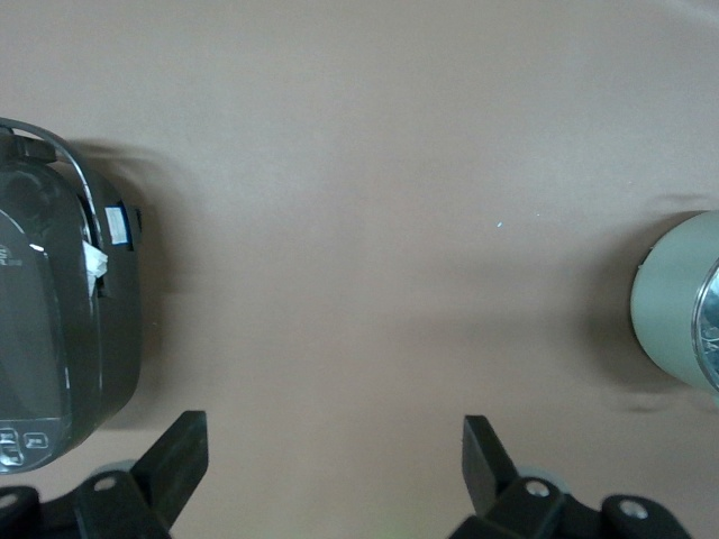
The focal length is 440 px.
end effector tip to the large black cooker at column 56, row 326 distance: 0.406m
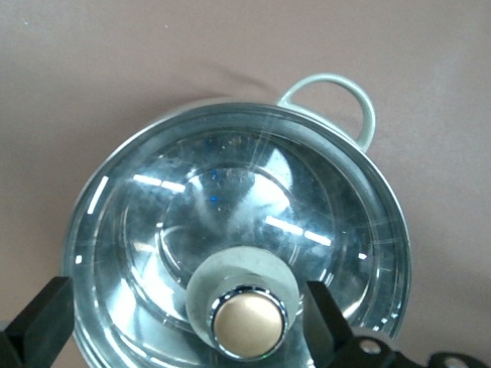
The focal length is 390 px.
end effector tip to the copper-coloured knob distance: 0.061m
